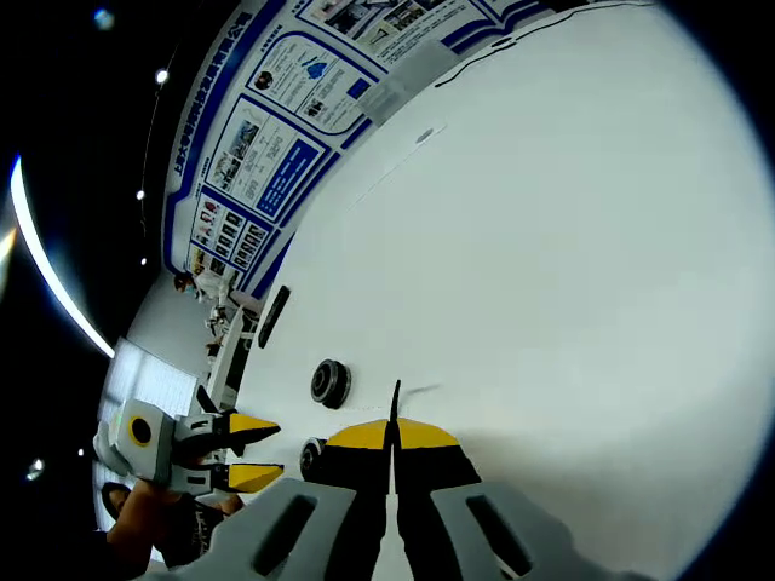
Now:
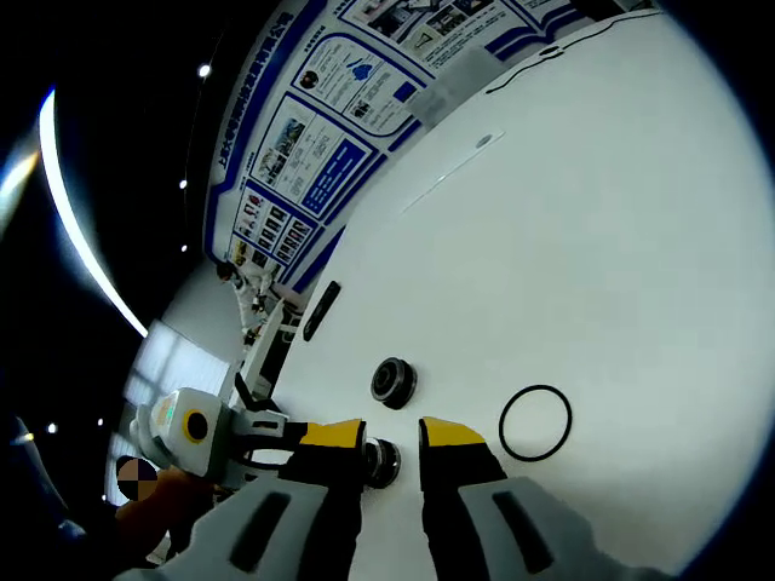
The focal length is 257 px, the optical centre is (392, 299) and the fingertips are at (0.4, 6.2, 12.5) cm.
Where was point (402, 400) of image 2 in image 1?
[338, 400]
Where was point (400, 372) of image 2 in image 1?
[333, 373]
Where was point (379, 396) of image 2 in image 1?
[317, 397]
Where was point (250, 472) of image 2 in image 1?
[191, 474]
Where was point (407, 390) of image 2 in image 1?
[342, 390]
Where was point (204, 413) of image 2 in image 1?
[146, 418]
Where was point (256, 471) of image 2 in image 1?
[196, 473]
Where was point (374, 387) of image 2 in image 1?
[313, 389]
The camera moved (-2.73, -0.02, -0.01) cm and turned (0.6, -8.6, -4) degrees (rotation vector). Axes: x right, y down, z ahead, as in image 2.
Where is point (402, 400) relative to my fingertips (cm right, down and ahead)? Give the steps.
Match in image 1: (338, 400)
Lens distortion: too large to triangulate
Depth ≈ 20.1 cm
Right of the camera ≈ 0.8 cm
Down from the camera ≈ 8.3 cm
From the fingertips = (right, down, depth) − fingertips = (0.8, 8.3, 20.1) − (0.4, 6.2, 12.5) = (0.4, 2.1, 7.6) cm
Would the fingertips close on that exact spot? no
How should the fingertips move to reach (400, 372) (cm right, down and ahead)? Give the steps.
Match in image 1: (333, 373)
Lens distortion: small
With the camera's turn undone = (333, 373) rotated by (-0.6, 8.6, 4) degrees = (367, 371)
Disparity in x = 367 − 400 = -33 px
Pixels from centre = 367 − 392 = -25 px
Depth = (focal length × move right − pixels from centre × move ahead) / disparity = (257 × (-2.73) − (-25) × (-0.01)) / (-33) = (-701.61 − 0.25) / (-33) = -701.86 / (-33) = 21.3 cm
Right of the camera ≈ 0.7 cm
Down from the camera ≈ 6.2 cm
From the fingertips = (right, down, depth) − fingertips = (0.7, 6.2, 21.3) − (0.4, 6.2, 12.5) = (0.3, 0.0, 8.8) cm
Would the fingertips close on that exact spot? no
